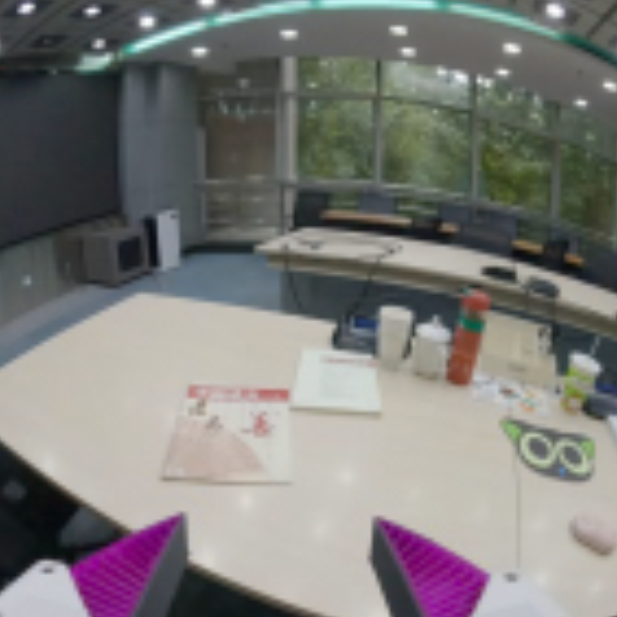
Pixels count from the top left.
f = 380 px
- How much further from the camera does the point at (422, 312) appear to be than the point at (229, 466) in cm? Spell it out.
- one hundred seventy-seven centimetres
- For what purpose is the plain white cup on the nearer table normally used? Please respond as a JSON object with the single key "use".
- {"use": "holding drinks"}
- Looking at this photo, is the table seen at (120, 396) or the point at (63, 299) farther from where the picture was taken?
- the point at (63, 299)
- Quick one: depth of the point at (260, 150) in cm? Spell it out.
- five hundred twenty-five centimetres
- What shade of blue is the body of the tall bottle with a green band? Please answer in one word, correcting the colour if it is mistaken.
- Red
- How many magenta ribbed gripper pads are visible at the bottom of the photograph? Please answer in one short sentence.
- There are two magenta ribbed gripper pads visible.
